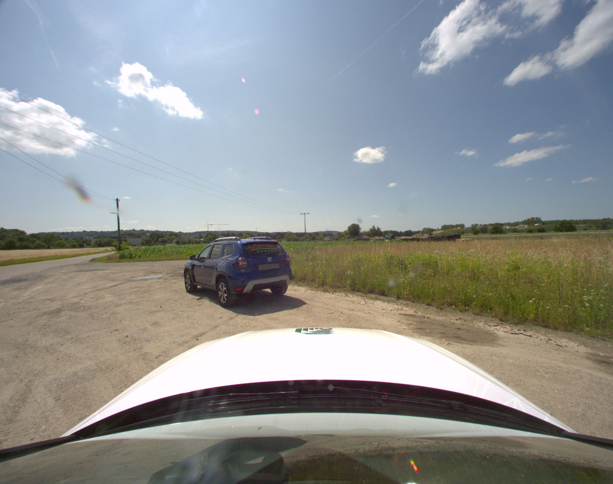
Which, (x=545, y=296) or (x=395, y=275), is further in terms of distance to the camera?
(x=395, y=275)

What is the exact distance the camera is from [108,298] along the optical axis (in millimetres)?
6881

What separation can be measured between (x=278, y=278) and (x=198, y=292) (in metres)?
3.35

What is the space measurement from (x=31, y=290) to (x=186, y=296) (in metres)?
6.64

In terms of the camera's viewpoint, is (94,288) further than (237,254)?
Yes

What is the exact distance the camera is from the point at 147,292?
24.6ft

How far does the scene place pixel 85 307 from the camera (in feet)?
19.0

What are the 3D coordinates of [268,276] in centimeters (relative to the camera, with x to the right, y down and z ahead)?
(-103, 86, 558)

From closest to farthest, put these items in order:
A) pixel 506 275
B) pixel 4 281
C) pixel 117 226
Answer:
pixel 506 275
pixel 4 281
pixel 117 226

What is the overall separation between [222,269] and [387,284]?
452cm

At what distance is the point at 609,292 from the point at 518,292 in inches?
46.4

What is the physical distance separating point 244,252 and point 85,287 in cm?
766

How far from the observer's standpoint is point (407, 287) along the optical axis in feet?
20.2

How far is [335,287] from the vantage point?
7.03 m

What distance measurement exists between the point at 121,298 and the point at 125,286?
2.42 metres

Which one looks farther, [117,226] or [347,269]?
[117,226]

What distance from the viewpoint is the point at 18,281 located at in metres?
10.2

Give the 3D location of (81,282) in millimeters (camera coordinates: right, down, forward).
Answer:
(-9823, 1771, 9831)

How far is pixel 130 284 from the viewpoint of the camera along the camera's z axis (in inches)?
350

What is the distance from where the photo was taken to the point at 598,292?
401 centimetres

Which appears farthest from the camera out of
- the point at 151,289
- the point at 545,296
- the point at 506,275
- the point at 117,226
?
the point at 117,226

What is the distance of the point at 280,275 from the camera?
581 cm

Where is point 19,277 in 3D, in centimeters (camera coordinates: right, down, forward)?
(-1494, 185, 1178)
